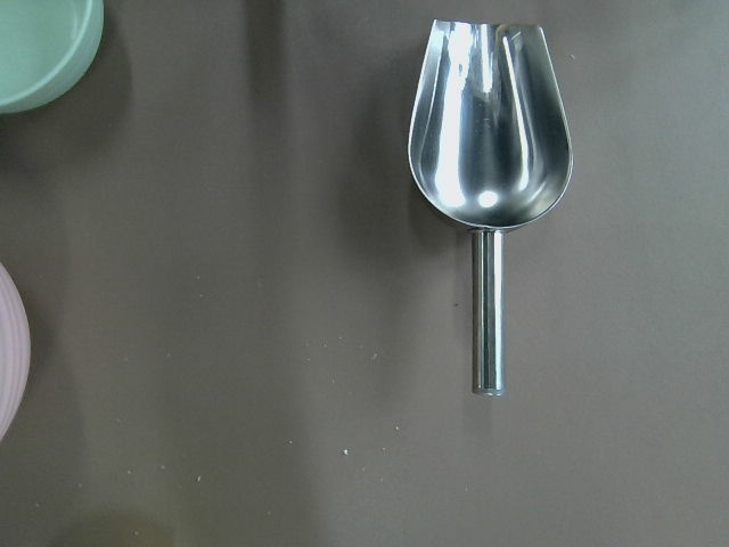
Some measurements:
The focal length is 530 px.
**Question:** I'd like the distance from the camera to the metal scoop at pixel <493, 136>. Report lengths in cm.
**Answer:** 32.6

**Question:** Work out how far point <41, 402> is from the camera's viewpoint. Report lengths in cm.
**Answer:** 34.1

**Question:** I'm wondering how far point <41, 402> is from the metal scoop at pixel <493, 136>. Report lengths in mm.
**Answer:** 336

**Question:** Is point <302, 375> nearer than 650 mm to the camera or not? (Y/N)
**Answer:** Y

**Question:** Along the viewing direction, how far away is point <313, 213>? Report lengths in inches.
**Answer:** 13.7

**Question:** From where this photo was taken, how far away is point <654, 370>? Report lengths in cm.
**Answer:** 34.9

